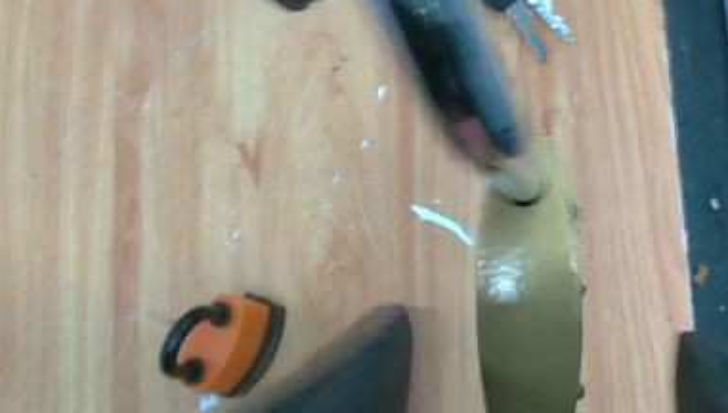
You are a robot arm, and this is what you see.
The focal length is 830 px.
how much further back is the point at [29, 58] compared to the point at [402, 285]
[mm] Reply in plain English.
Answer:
Looks like 82mm.
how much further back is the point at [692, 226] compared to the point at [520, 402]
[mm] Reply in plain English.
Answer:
Looks like 241mm.
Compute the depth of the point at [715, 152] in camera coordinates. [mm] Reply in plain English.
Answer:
It's roughly 366mm from the lens.
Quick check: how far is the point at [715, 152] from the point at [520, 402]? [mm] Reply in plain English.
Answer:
Roughly 285mm in a straight line.
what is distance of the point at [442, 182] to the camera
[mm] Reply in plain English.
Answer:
Around 389mm.
